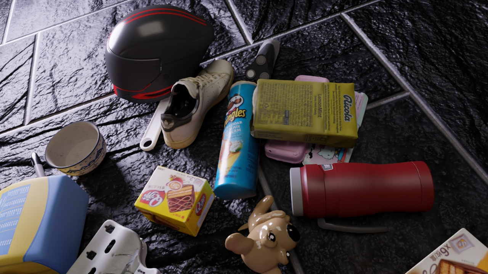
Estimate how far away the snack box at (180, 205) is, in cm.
60.4
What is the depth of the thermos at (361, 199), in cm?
53.9
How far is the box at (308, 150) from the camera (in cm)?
65.6
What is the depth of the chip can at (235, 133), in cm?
64.4
